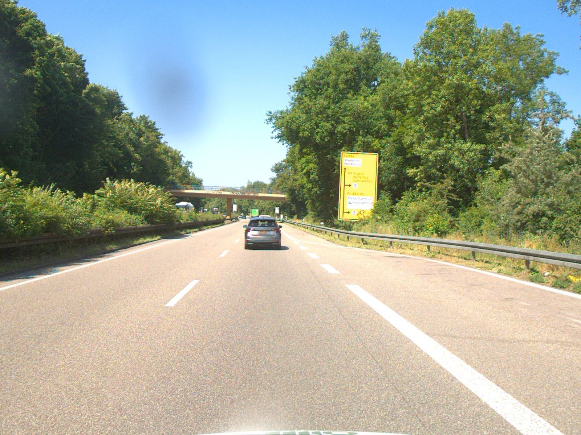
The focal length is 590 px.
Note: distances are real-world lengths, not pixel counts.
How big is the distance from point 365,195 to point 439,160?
10.2 metres

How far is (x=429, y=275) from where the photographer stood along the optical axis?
1602 cm

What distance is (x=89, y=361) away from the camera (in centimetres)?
607

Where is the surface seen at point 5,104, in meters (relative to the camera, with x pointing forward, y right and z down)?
(55.70, -27.32, -10.37)

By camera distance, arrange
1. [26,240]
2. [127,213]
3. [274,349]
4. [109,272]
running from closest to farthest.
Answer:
[274,349]
[109,272]
[26,240]
[127,213]

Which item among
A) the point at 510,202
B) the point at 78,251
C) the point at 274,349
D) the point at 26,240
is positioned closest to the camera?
the point at 274,349

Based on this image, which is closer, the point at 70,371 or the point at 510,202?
the point at 70,371

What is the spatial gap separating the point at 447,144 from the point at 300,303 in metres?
29.1

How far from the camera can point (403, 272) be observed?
16.6 m

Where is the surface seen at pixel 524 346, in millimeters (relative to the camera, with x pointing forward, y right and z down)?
(7171, 2835, 1488)

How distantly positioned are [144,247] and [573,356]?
2192 centimetres

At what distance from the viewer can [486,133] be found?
3991cm

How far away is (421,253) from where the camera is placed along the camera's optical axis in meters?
24.6

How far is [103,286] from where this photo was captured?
12.3 meters

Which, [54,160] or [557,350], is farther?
[54,160]

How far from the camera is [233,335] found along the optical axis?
749 centimetres

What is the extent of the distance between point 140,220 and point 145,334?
2718cm

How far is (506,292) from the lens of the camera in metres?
12.5

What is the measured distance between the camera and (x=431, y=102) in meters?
37.8

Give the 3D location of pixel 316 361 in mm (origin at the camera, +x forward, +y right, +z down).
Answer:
(6269, 281, 1463)

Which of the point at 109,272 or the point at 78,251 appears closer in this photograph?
the point at 109,272

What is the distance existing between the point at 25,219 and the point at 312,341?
11.7m

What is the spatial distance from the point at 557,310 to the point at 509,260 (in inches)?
360
